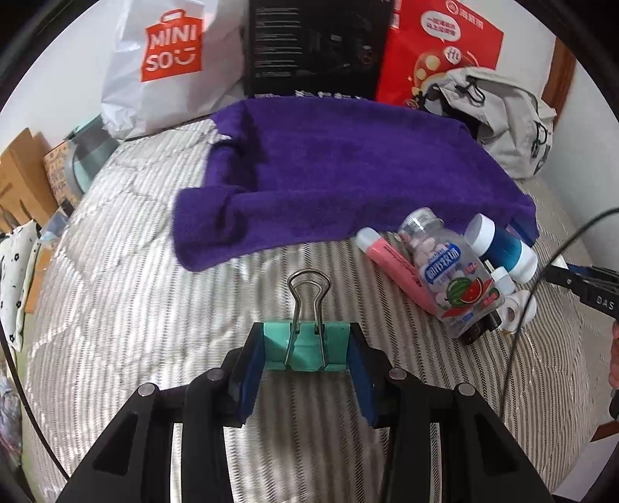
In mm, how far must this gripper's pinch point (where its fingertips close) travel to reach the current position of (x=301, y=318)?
9

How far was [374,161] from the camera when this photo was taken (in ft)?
0.74

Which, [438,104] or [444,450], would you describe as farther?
[438,104]

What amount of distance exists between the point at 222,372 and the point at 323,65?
1.309 feet

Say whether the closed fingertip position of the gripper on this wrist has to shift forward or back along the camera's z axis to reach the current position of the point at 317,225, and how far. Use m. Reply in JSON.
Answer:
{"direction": "forward", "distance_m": 0.025}

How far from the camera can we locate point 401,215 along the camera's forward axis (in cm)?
16.0

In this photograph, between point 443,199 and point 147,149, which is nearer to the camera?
point 443,199

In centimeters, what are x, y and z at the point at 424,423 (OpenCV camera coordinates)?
(3.3, 4.3, 5.0)

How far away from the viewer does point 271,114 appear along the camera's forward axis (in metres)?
0.25

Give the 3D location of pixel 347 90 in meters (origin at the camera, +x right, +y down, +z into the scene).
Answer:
(0.068, -0.290, 0.302)

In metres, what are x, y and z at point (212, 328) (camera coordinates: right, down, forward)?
(-0.056, 0.036, 0.132)

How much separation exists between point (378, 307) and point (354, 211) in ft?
0.21

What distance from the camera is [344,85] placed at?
0.970ft

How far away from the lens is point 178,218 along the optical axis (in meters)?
0.12

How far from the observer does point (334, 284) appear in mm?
152

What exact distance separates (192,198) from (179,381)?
109mm

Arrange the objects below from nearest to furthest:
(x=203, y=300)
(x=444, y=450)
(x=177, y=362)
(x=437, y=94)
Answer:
(x=444, y=450)
(x=177, y=362)
(x=203, y=300)
(x=437, y=94)

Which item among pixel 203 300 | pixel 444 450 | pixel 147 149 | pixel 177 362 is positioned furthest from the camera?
pixel 147 149

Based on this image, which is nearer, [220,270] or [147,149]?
[220,270]

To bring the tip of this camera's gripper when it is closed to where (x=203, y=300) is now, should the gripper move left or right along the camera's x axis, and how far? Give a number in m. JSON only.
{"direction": "left", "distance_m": 0.065}

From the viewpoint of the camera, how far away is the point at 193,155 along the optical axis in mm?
231

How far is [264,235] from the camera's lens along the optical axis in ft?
0.51

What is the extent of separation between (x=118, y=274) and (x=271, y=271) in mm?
126

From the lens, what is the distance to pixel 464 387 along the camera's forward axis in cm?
6.1

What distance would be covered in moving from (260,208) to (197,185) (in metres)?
0.10

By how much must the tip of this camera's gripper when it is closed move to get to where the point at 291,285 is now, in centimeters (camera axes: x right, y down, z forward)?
(-0.8, -2.5, 1.4)

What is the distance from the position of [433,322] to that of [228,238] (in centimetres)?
14.7
